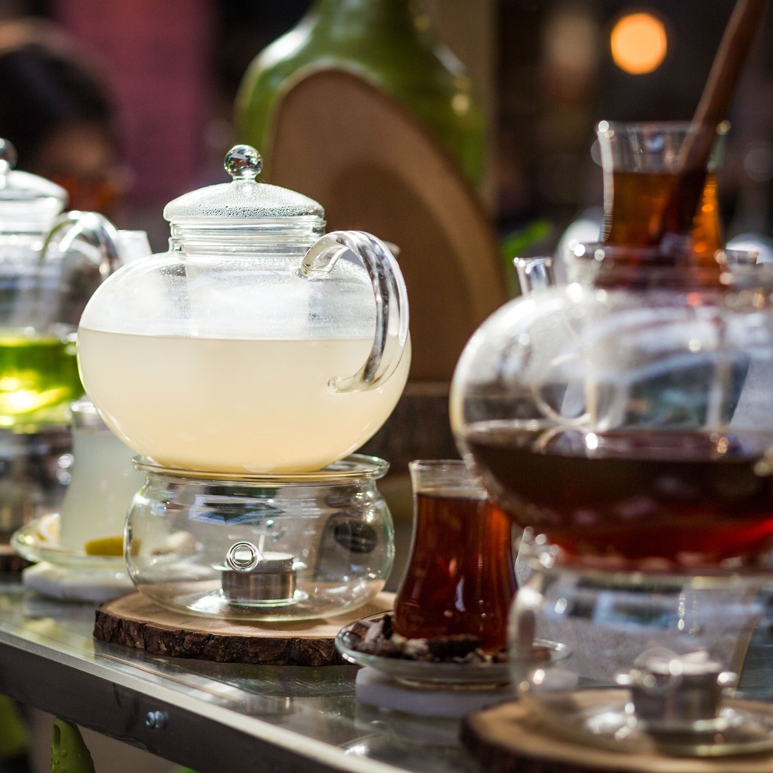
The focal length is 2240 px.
Q1. Which of the wooden slice coaster at x=226, y=634 and the glass saucer at x=425, y=667 is the physically bigger object?
A1. the wooden slice coaster

Q2. Judging by the image, how wide do you think the glass pitcher with pale liquid at x=248, y=334 is?
A2. approx. 5.8 in

Q3. Calculate the distance from the glass saucer at x=425, y=667 to the glass pitcher with pale liquid at x=248, y=334.
A3. approx. 6.8 in

